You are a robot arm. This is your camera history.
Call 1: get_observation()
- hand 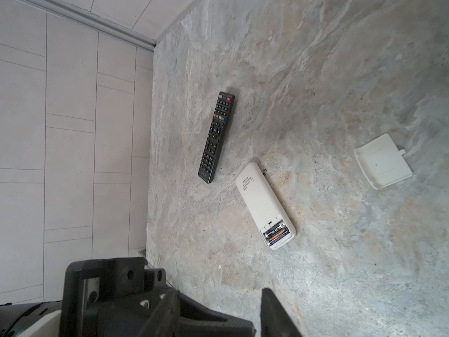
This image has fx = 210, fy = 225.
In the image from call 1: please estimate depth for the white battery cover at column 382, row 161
0.23m
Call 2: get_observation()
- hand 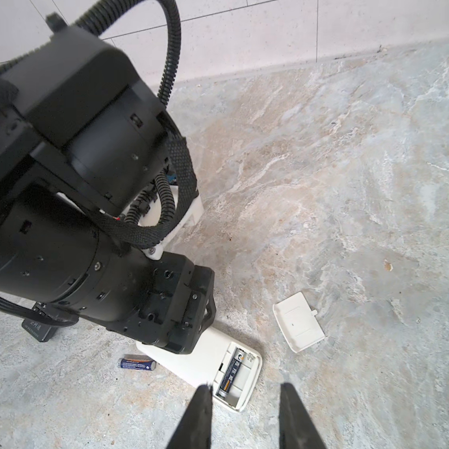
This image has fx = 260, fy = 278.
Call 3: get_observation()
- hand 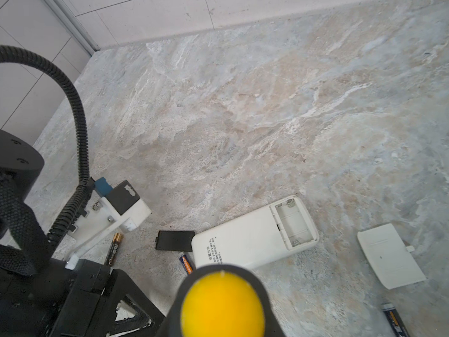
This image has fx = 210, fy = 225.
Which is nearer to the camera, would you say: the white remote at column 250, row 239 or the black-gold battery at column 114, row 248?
the white remote
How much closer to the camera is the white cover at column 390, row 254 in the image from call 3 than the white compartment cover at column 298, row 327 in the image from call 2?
0.07m
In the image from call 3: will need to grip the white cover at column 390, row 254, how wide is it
0.04m
